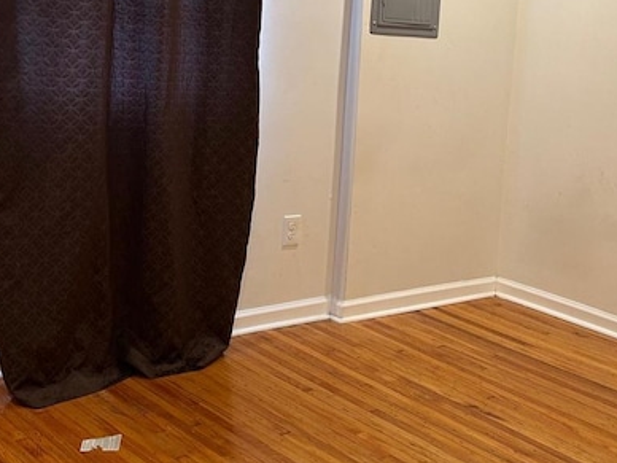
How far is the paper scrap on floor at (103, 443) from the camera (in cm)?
302.3
